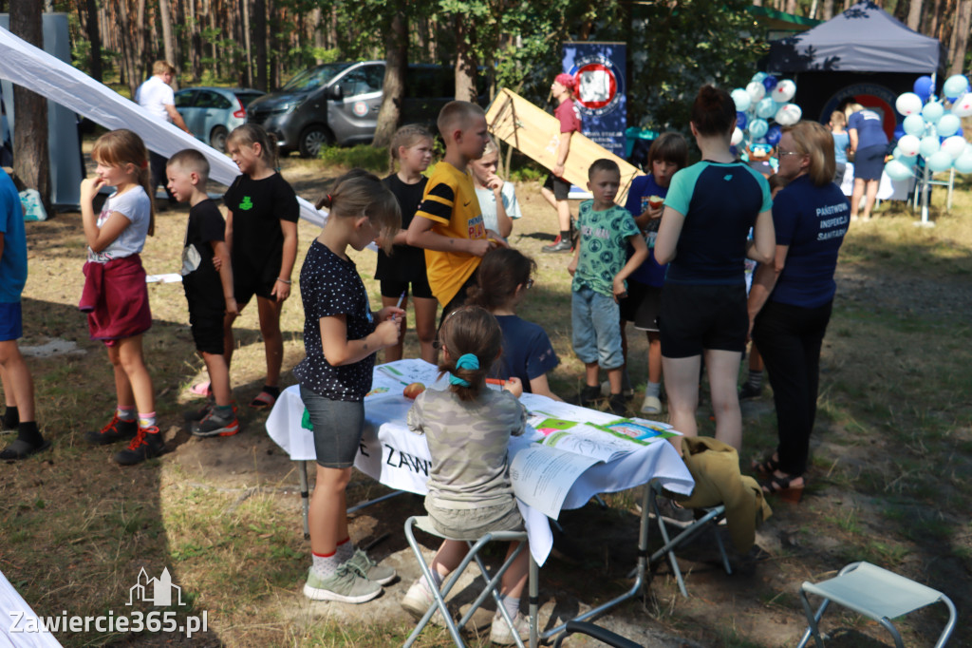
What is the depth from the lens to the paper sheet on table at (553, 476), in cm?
272.1
